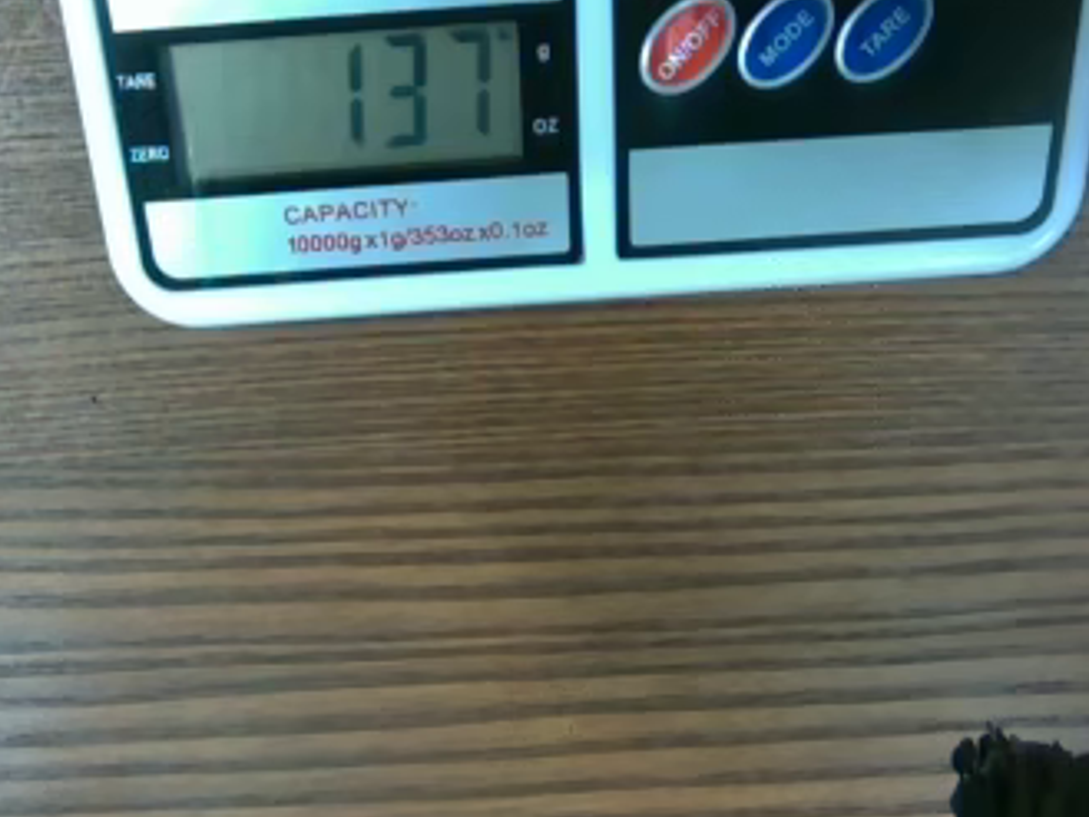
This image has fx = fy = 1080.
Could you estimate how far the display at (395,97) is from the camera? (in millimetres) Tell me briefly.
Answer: From the lens, the display at (395,97) is about 157 millimetres away.
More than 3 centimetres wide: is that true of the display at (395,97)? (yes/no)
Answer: No.
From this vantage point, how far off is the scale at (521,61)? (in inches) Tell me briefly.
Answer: Along the camera's viewing axis, the scale at (521,61) is 6.1 inches out.
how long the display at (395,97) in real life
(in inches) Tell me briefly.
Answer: The estimated length of the display at (395,97) is 2.0 inches.
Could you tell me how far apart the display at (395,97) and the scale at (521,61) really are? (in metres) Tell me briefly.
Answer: The straight-line distance between the display at (395,97) and the scale at (521,61) is 0.019 metres.
